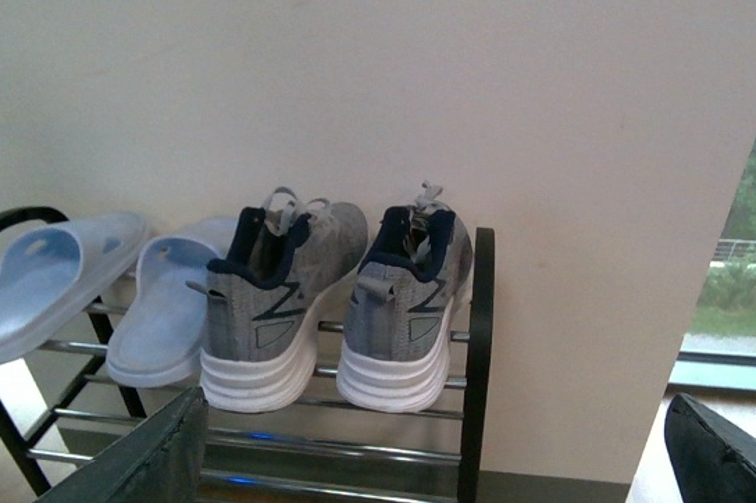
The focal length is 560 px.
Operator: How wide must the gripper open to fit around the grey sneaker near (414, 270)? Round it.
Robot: Best guess: 8 cm.
